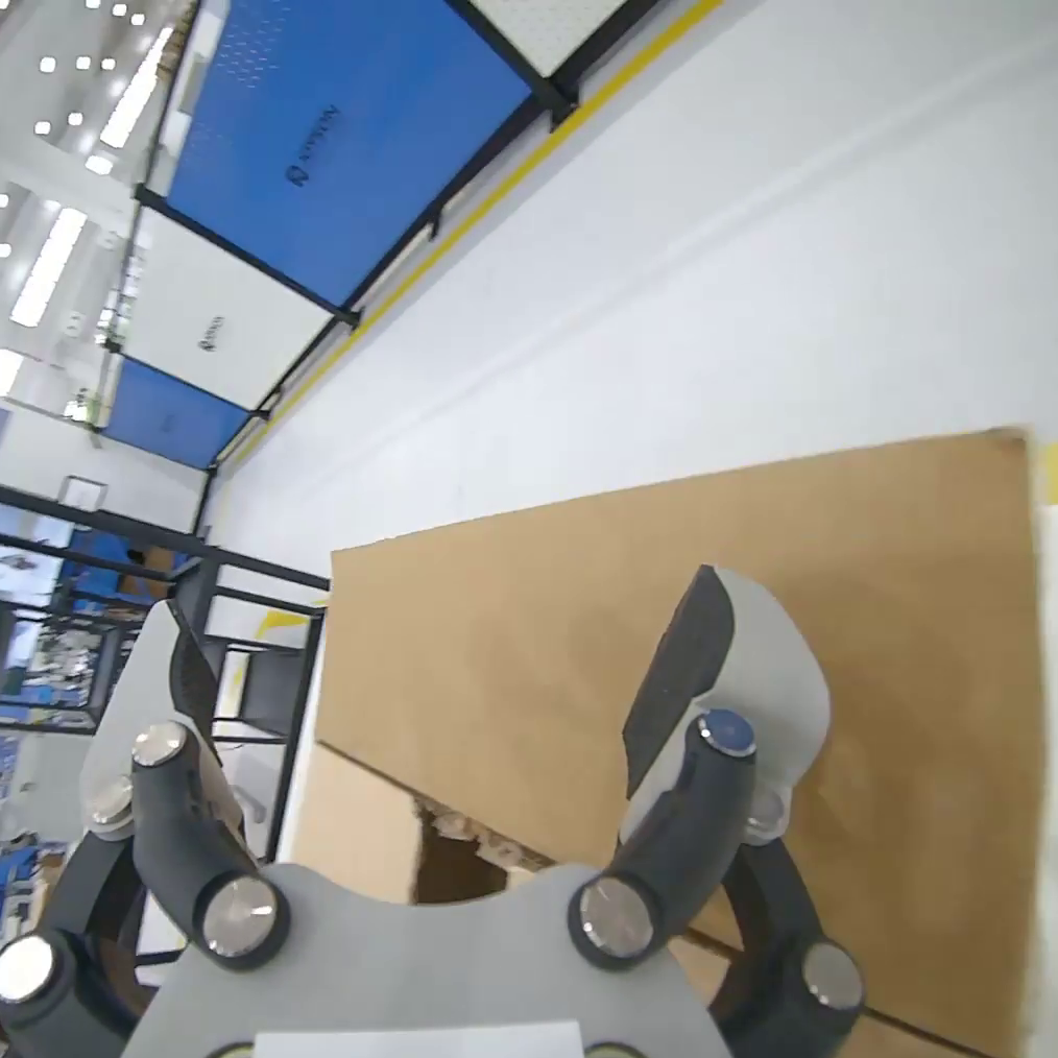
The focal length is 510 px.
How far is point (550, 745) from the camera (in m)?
0.16
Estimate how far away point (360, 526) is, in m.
1.99
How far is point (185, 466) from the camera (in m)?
3.80
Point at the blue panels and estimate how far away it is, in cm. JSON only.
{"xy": [342, 147], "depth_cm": 187.5}
